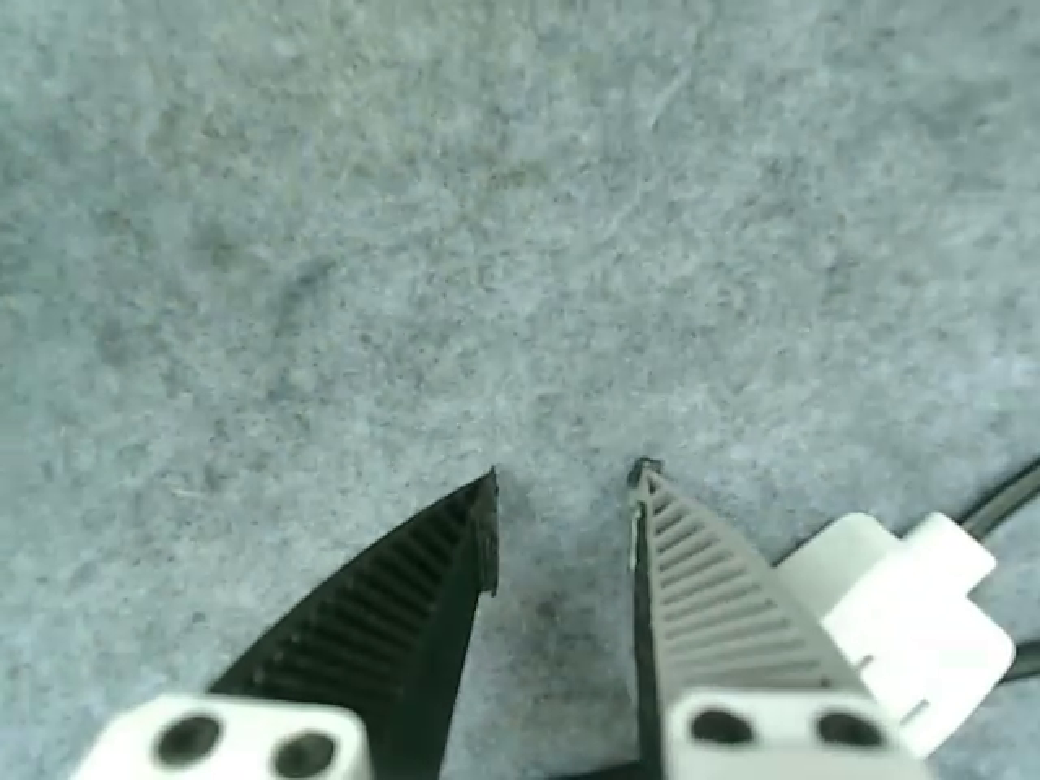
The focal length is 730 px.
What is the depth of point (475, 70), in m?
0.099
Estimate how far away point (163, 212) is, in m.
0.109
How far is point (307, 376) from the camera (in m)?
0.116
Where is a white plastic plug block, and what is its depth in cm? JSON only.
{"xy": [902, 610], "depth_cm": 11.2}
